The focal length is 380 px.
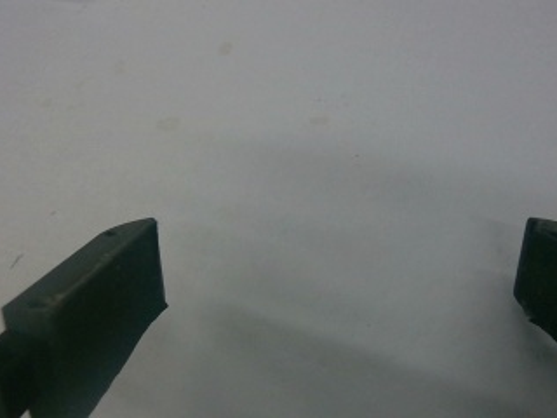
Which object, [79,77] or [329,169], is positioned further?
[79,77]

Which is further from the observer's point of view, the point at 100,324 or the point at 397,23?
the point at 397,23

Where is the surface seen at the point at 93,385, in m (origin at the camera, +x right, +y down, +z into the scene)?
(-0.033, 0.032, 0.069)

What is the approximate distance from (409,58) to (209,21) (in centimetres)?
9.2

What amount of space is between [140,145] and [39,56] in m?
0.09

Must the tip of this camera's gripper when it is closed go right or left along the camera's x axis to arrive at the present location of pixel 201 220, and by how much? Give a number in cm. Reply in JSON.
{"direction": "left", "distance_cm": 4.2}

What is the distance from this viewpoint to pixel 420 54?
14.3 centimetres

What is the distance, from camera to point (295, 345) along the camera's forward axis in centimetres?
10.5

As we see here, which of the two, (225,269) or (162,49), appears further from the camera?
(162,49)

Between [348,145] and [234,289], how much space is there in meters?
0.06

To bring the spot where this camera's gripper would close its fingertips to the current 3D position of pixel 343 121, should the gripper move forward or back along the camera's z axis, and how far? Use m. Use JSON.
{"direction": "forward", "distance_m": 0.024}

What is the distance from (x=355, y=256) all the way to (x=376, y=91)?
2.57 inches

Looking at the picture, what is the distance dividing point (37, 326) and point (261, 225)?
0.07 metres

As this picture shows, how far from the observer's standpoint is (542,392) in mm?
88

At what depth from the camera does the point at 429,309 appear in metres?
0.10

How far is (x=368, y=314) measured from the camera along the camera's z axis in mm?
104

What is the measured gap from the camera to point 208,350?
109 mm

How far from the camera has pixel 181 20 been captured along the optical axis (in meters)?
0.18

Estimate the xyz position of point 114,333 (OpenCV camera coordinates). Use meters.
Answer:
(-0.032, 0.024, 0.075)

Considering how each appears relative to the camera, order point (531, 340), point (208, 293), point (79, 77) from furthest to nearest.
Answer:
1. point (79, 77)
2. point (208, 293)
3. point (531, 340)

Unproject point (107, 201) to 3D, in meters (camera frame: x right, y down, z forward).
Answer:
(-0.061, -0.003, 0.139)

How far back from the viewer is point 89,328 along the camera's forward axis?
68 mm

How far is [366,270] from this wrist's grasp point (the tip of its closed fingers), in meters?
0.02

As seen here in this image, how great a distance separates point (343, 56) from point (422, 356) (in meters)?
0.11

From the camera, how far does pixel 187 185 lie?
13.6 cm

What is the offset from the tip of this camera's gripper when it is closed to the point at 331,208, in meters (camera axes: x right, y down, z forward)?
(0.001, -0.007, 0.010)

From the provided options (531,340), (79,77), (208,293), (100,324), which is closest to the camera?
(100,324)
